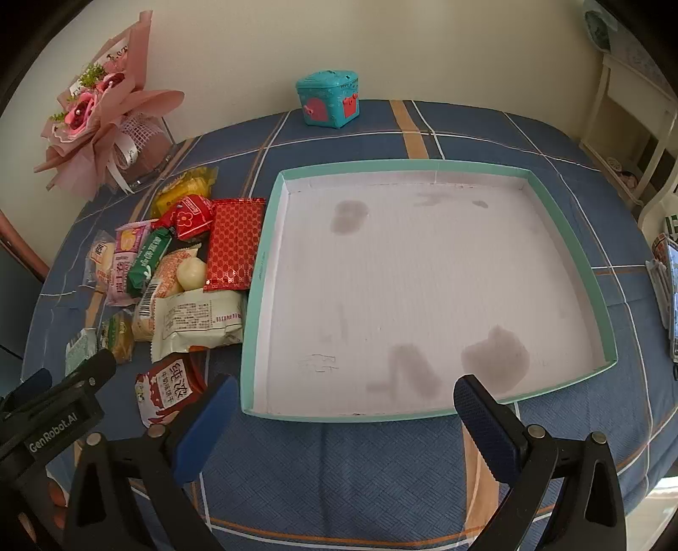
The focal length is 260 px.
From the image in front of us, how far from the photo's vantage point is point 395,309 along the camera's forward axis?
0.193 meters

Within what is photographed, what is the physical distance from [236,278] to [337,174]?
14.7cm

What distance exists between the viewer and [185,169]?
1.143ft

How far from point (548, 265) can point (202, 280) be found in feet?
1.061

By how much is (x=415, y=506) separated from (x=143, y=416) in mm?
213

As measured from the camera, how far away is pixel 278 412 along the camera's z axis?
0.166m

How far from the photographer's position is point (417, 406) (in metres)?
0.159

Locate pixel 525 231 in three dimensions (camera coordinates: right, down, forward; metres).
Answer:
(0.189, -0.068, 0.217)

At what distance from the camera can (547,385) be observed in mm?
148

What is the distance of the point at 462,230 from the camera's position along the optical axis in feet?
0.730

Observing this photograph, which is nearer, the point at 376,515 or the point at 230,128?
the point at 376,515

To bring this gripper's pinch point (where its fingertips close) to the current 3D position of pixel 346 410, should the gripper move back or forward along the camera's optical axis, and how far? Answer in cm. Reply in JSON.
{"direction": "forward", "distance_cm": 3.4}

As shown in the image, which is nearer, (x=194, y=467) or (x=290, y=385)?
(x=194, y=467)

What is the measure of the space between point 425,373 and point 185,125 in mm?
633

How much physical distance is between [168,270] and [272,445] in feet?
0.575

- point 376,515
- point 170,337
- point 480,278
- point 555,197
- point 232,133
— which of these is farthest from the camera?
point 232,133

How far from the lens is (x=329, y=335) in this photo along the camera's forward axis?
189mm

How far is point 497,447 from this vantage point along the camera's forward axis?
6.2 cm

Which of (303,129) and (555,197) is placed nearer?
(555,197)

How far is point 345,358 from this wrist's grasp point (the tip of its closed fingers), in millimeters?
51

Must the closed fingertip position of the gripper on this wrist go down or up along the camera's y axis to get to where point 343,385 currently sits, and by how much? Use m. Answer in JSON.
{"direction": "down", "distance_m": 0.024}

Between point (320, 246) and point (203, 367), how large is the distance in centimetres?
14.6

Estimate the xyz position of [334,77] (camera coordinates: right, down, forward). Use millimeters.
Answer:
(-12, -321, 280)

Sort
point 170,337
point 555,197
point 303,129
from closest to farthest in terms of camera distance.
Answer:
point 170,337, point 555,197, point 303,129

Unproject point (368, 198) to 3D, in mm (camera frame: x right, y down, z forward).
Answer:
(25, -100, 251)

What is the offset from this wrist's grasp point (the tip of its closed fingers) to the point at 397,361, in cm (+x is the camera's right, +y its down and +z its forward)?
(3.6, 0.8, 4.6)

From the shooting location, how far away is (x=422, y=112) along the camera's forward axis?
354 millimetres
